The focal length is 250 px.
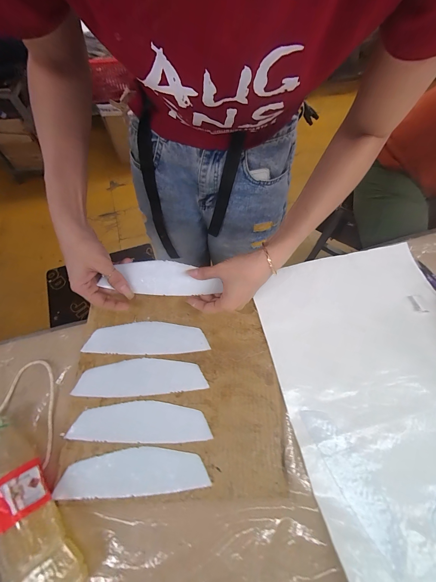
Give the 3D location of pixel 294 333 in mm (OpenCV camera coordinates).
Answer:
(120, 67, 392)

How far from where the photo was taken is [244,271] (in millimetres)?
330

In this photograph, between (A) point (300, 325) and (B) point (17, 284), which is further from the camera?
(B) point (17, 284)

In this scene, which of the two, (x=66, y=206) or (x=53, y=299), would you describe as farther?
(x=53, y=299)

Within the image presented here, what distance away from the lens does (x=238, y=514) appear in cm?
29.9

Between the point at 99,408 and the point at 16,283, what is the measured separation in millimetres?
1336

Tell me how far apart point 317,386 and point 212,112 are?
0.370 metres

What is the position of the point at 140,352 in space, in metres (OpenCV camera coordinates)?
(-0.115, 0.091, 0.372)

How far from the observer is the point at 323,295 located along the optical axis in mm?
428

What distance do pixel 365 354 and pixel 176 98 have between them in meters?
0.405

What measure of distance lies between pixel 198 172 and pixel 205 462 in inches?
17.38

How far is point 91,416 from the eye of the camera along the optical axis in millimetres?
333

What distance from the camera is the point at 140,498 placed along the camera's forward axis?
0.304 metres

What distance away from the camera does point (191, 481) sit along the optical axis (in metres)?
0.308

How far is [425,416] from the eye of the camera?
0.350 m

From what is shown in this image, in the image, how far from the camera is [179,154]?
422mm

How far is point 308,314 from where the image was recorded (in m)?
0.410

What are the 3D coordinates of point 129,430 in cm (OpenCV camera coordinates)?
(-11.7, 18.4, 33.1)

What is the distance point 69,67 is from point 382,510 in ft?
2.188

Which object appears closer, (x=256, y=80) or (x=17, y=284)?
(x=256, y=80)

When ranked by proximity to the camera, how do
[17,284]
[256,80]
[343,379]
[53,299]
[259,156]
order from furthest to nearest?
1. [17,284]
2. [53,299]
3. [259,156]
4. [343,379]
5. [256,80]

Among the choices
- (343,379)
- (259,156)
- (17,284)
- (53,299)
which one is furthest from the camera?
(17,284)

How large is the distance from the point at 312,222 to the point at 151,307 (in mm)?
270
